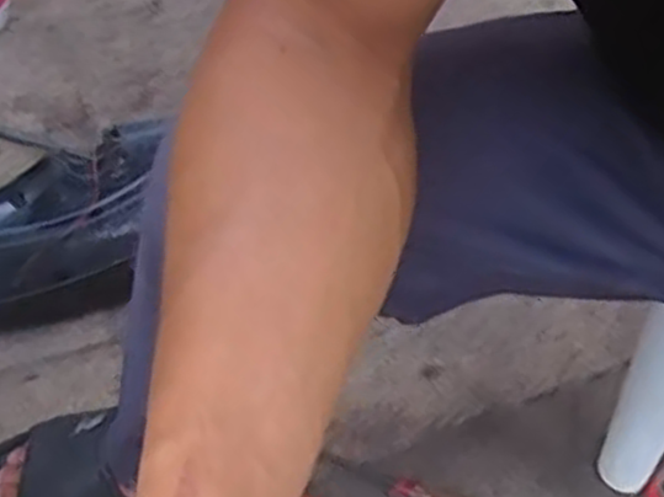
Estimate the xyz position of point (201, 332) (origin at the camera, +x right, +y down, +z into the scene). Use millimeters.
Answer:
(-41, 26, 297)

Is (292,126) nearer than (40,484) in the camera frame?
Yes

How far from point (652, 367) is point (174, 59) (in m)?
0.725

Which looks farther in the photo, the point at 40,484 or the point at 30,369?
the point at 30,369

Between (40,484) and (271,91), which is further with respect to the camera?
(40,484)

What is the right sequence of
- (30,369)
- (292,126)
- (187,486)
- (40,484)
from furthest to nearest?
1. (30,369)
2. (40,484)
3. (292,126)
4. (187,486)

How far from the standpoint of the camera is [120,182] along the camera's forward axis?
98.6 centimetres

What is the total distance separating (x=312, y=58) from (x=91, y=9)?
1.017m

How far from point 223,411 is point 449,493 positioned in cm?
55.9

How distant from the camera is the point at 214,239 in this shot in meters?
0.305

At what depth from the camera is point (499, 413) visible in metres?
0.866

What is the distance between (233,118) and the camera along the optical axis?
0.324m

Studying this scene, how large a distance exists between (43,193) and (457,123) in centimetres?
63.6

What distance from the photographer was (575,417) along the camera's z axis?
34.32 inches

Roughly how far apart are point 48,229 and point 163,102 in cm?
24.6

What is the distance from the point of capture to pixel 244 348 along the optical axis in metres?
0.295

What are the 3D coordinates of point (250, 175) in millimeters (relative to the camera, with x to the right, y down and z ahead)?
(-27, -25, 314)

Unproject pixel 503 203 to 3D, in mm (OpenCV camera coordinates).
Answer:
(81, -22, 447)

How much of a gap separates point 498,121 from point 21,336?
0.588 meters

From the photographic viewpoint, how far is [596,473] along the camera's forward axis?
2.712ft

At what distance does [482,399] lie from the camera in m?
0.874

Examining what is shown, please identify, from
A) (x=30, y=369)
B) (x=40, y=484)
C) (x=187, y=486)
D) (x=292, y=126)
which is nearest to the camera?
(x=187, y=486)

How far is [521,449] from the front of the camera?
0.844 metres
